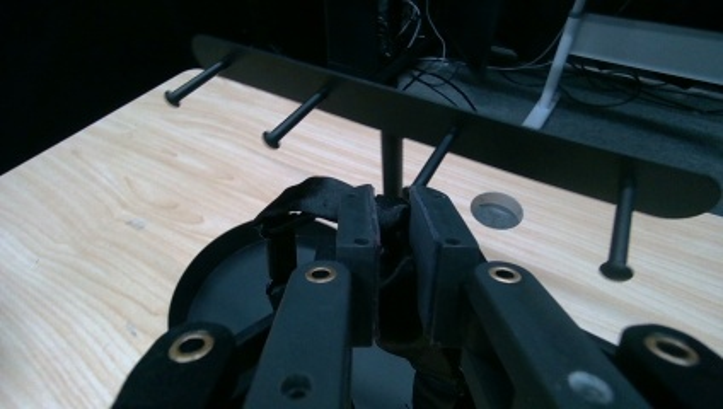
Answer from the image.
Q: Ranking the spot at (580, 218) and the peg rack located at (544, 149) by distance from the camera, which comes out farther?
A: spot at (580, 218)
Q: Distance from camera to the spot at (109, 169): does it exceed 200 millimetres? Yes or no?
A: yes
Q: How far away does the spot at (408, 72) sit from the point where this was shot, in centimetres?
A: 181.0
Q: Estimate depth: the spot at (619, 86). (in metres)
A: 1.618
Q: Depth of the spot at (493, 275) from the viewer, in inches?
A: 2.8
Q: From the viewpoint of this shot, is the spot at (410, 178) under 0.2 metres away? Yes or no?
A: no
